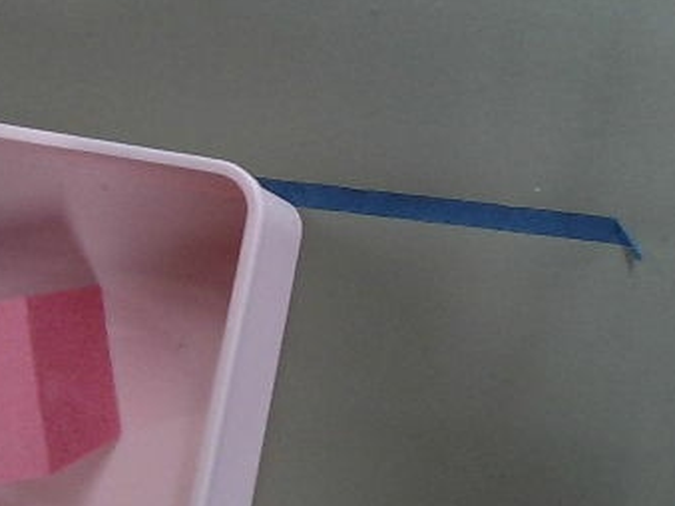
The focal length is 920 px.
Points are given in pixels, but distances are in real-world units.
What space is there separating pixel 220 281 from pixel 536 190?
0.430 ft

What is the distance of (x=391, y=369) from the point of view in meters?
0.365

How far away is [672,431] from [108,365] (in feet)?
0.729

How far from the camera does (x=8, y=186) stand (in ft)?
1.274

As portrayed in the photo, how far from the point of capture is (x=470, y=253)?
1.176 feet

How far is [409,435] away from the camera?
365 millimetres

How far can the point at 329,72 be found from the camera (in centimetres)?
36.6

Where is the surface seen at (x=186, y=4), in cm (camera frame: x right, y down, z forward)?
(-6.1, -10.1, 37.6)

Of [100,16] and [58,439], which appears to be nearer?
[58,439]

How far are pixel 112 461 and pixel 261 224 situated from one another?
16.2 centimetres

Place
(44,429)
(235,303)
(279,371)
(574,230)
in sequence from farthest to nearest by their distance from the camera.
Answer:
(279,371) → (574,230) → (44,429) → (235,303)

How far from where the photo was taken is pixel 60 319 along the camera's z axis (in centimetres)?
34.6

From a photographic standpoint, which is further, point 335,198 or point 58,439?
point 335,198

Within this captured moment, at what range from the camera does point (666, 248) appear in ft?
1.130

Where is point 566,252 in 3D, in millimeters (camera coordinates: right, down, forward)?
(89, 0, 351)

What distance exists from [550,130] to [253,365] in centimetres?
14.4

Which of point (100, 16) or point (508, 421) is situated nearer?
point (508, 421)

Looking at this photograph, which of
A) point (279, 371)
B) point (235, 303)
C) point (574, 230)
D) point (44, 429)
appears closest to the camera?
point (235, 303)

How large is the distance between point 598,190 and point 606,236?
0.018m

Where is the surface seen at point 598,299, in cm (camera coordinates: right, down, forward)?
(10.1, 1.8, 35.0)

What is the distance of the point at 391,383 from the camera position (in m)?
0.366

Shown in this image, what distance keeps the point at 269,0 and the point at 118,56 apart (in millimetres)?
66

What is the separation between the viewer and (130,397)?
382 millimetres
